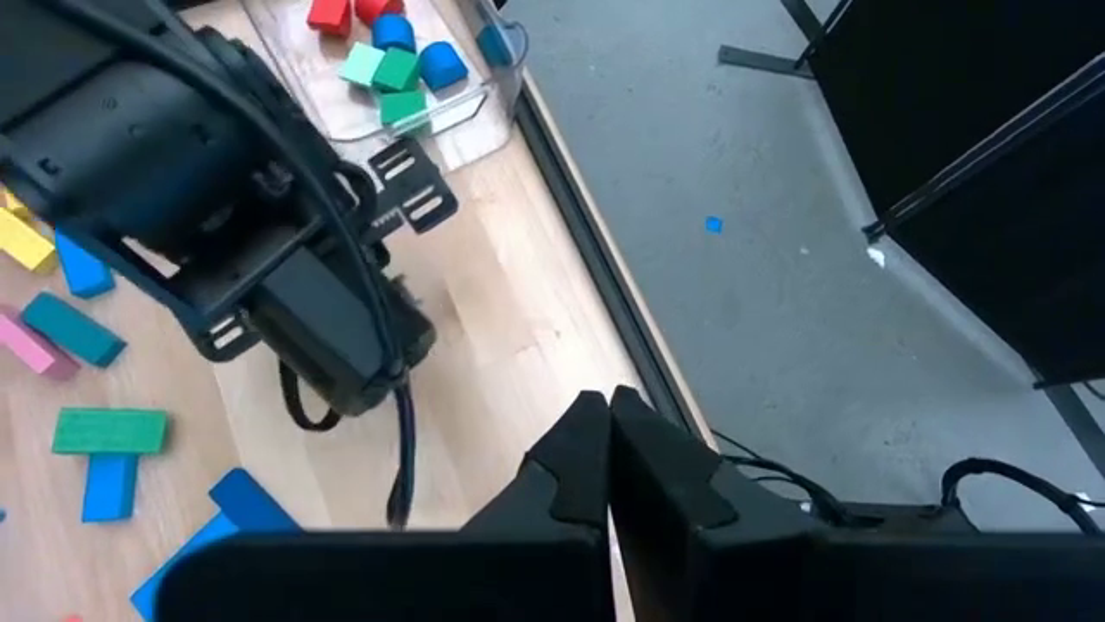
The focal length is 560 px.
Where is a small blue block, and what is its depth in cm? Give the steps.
Pixel: (113, 467)
Edge pixels: (106, 521), (113, 454)
Apparent size = √((113 − 106)² + (521 − 454)²) = 67 px
Physical size ≈ 4.4 cm
Distance = focal length × physical size / apparent size = 560 × 4.4 / 67 = 36.8 cm
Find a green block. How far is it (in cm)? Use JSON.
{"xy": [97, 431], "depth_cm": 37.7}
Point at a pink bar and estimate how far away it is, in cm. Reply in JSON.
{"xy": [52, 363], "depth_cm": 39.5}
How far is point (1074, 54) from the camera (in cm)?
91.8
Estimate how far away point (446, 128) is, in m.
0.495
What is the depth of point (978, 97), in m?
1.096
